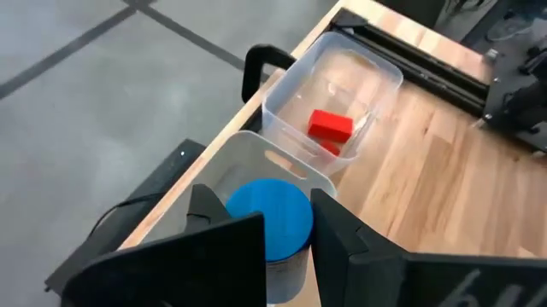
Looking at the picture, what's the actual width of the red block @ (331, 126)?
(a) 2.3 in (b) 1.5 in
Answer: b
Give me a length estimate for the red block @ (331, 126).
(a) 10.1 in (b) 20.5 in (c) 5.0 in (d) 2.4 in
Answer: d
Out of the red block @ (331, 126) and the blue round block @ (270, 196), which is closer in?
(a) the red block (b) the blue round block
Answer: b
